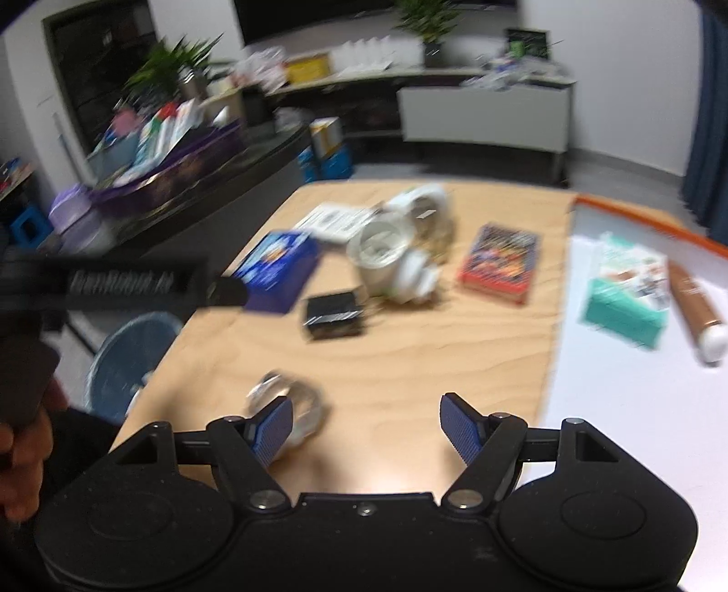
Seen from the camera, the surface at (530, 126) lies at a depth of 923 mm.
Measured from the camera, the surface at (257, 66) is 1166 mm away.
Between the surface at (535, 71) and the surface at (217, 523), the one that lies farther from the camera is the surface at (535, 71).
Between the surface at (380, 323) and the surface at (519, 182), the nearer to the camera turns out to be the surface at (380, 323).
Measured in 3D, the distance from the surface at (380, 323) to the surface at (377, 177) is 1213 mm.
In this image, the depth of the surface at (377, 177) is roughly 1323 mm.
